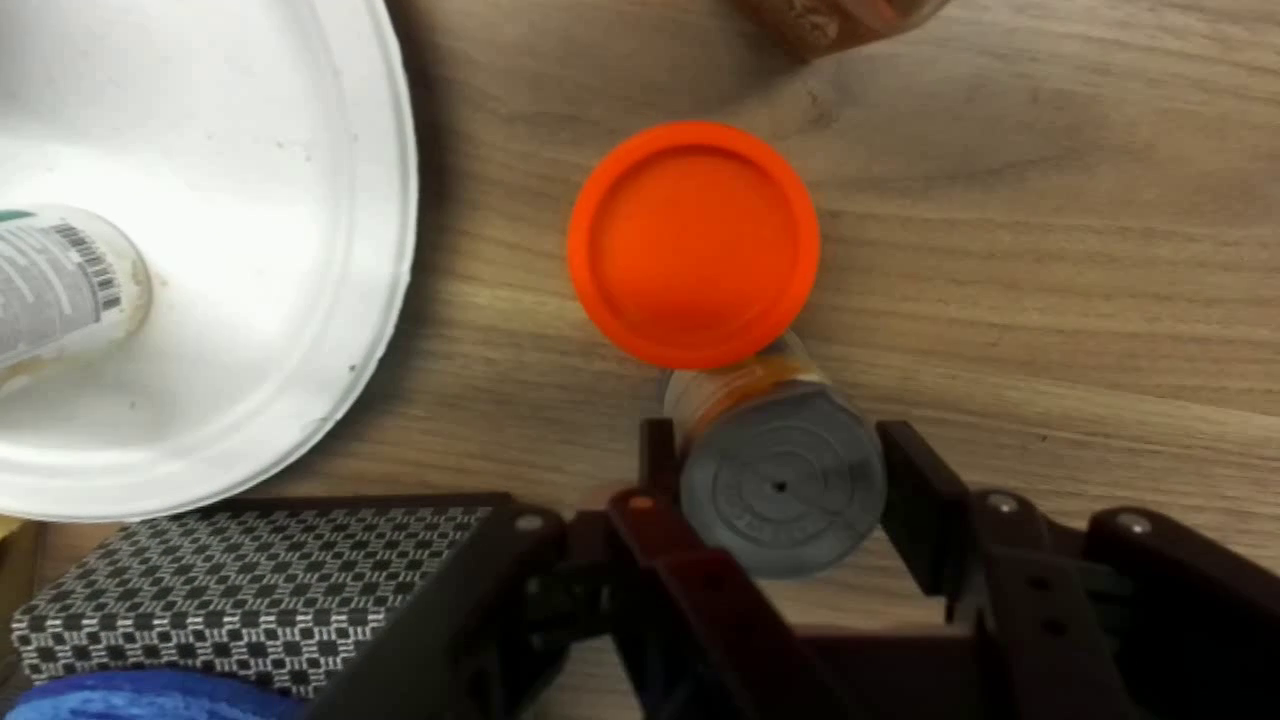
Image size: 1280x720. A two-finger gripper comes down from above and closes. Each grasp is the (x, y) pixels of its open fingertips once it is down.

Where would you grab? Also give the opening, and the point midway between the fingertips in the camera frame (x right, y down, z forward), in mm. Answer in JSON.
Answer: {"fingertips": [[548, 287], [840, 203]], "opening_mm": 73, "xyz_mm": [11, -29, 177]}

